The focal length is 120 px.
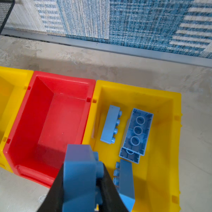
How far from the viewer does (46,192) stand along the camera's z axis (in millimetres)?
218

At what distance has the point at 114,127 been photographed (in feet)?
0.703

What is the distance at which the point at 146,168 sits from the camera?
0.227 m

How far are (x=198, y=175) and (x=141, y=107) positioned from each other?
0.452 feet

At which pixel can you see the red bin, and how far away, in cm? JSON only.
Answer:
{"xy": [59, 117], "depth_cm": 25.6}

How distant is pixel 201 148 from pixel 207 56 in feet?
0.646

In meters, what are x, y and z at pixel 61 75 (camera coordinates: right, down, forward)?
(-0.079, -0.050, 0.199)

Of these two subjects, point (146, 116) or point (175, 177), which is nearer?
point (175, 177)

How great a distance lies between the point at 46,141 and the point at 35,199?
104 millimetres

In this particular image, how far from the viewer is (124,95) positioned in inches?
7.98

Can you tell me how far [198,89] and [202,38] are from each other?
0.098 m

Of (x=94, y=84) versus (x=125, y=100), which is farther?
(x=125, y=100)

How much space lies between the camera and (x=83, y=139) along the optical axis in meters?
0.166

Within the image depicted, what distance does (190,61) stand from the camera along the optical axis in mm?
313

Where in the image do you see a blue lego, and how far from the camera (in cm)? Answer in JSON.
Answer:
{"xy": [78, 171], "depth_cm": 7.2}

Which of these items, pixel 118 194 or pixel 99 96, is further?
pixel 99 96

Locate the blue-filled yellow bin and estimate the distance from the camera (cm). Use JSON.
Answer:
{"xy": [158, 146], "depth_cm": 19.9}

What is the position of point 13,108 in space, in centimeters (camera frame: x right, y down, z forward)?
(-23.6, 0.7, 26.5)

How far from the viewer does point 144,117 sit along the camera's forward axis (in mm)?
216

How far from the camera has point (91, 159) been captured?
3.06 inches
